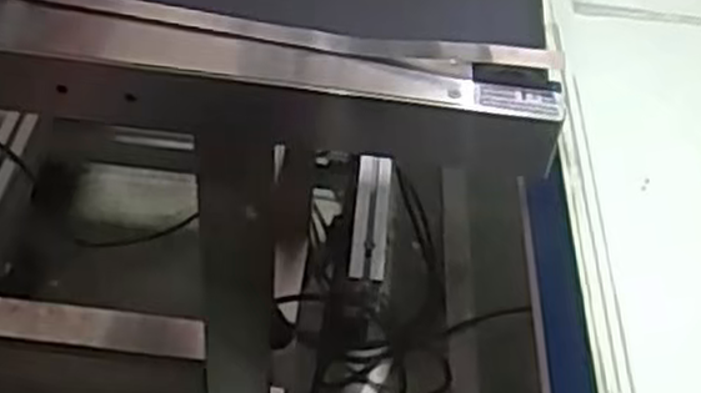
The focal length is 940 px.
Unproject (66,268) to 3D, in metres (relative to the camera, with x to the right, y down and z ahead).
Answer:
(-0.353, 0.088, 1.196)

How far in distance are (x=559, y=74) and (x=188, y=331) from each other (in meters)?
0.63

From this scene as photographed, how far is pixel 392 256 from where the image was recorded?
130.5cm

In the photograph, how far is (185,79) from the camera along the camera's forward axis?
53.1cm

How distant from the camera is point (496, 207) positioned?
3.884 feet

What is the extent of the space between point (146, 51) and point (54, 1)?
69 millimetres

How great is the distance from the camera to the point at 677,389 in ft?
1.71

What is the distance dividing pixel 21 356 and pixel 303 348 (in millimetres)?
326

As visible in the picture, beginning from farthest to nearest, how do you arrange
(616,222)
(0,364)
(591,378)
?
(0,364)
(616,222)
(591,378)

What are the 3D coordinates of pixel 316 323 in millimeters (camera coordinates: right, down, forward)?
(-40, 153, 1160)

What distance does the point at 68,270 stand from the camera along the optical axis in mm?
1211

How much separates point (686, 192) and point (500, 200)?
562mm

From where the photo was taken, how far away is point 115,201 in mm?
1321

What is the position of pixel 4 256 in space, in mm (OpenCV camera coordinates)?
(-420, 71, 1166)

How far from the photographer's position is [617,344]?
542 mm

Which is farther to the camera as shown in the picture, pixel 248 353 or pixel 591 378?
pixel 248 353

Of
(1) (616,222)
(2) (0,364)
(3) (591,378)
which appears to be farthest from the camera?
(2) (0,364)

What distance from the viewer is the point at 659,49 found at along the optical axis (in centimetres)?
70.7

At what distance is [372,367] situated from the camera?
117.0cm

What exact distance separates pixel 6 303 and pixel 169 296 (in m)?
0.23

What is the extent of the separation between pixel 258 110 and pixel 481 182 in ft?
2.18
